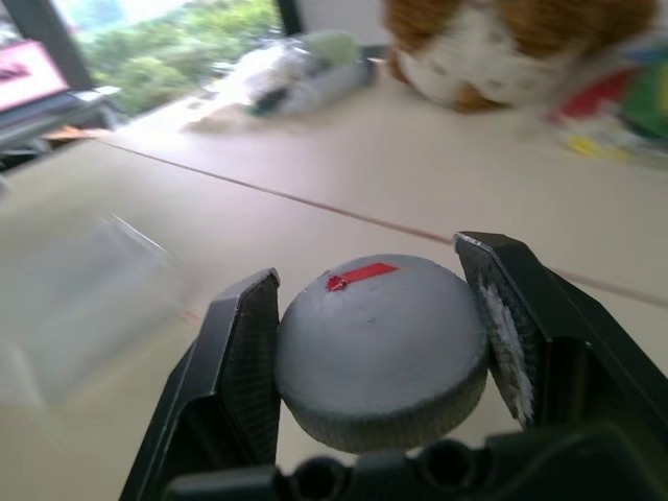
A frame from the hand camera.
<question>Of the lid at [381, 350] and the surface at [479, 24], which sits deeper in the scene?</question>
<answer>The surface at [479, 24]</answer>
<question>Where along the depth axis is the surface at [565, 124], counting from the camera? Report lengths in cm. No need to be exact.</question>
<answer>Roughly 29 cm</answer>
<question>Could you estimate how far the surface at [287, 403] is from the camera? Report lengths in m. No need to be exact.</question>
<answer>Roughly 0.08 m</answer>
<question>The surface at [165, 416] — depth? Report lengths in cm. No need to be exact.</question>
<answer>Roughly 6 cm</answer>
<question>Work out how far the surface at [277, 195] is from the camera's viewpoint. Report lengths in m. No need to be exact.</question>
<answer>Roughly 0.34 m</answer>
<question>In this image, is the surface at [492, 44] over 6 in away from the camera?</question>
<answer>Yes</answer>
